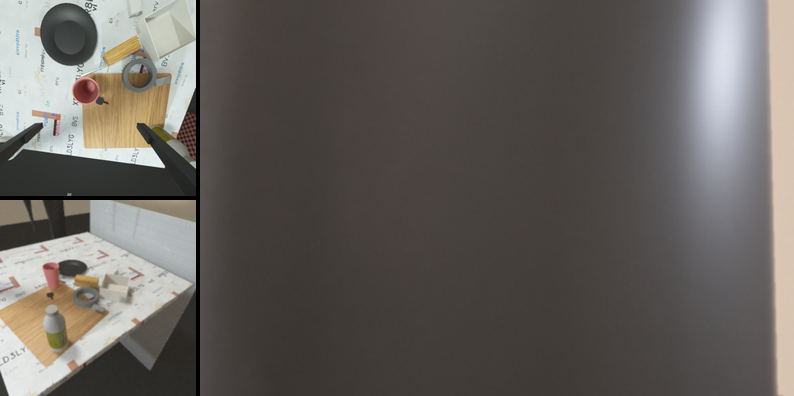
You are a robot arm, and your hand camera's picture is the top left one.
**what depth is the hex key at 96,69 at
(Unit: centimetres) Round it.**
31 centimetres

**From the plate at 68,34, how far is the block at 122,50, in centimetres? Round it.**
17 centimetres

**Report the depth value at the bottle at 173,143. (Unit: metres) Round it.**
0.26 metres

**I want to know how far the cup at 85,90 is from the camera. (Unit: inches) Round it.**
13 inches

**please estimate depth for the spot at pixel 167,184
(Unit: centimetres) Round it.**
162 centimetres

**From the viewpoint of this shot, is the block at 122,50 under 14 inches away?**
yes

